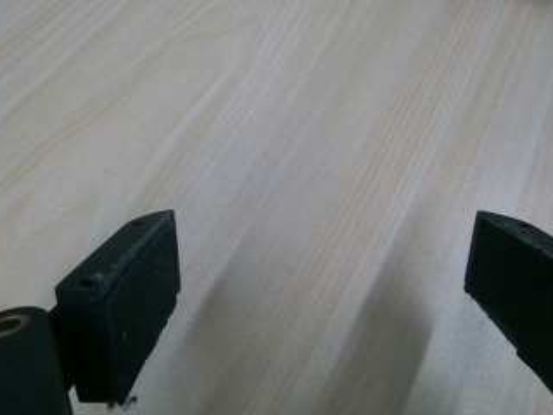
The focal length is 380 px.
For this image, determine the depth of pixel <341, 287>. 120 mm.
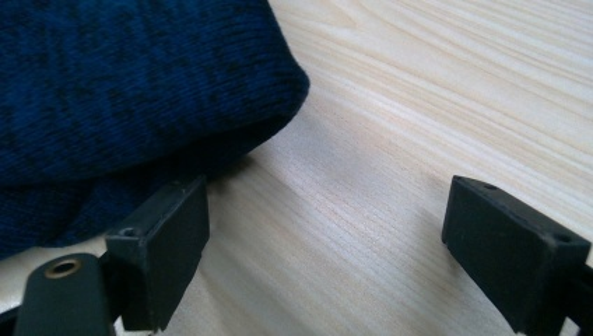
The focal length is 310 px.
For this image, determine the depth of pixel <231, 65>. 85 mm.
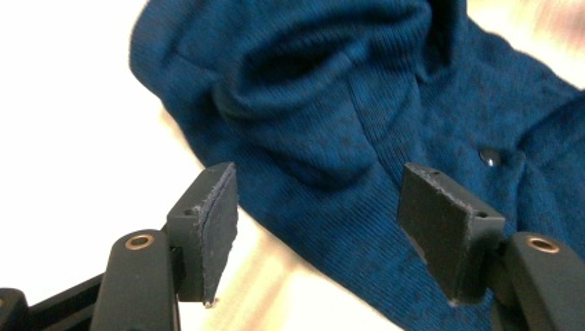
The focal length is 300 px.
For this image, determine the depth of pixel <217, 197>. 81 mm.
